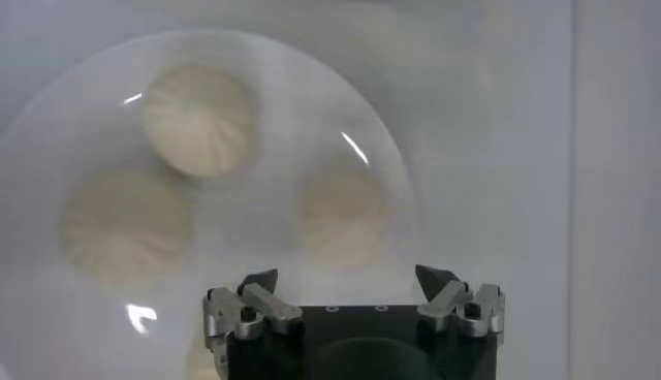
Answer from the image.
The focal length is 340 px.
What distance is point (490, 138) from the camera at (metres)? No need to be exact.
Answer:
0.37
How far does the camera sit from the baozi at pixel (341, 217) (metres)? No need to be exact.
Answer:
0.31
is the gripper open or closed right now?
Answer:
it's open, with its two fingers spread apart.
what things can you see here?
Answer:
some pale buns, a round plate, a light surface and a black and silver gripper.
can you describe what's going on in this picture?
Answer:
a gripper is hovering over a round, pale plate with some pleated, cream-colored buns on it. the plate sits on a light, whitish surface, and the whole view looks hazy. a few bright reflections show up on the plate.
